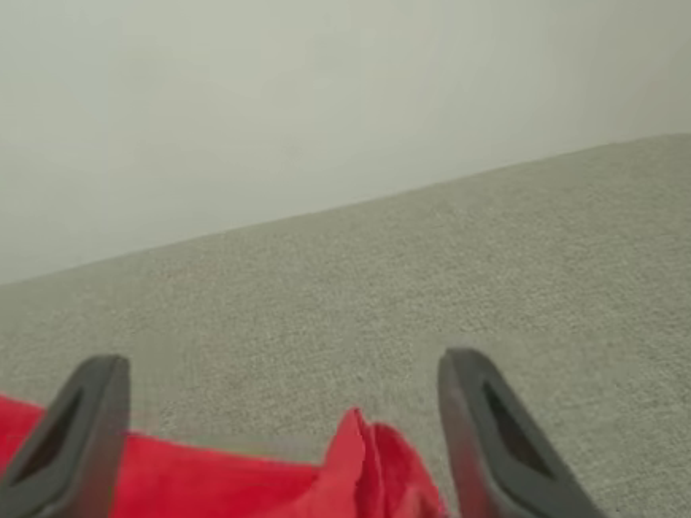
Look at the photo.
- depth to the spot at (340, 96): 60 cm.
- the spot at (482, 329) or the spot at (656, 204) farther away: The spot at (656, 204).
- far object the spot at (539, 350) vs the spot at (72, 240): The spot at (72, 240).
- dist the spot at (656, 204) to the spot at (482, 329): 15 cm.
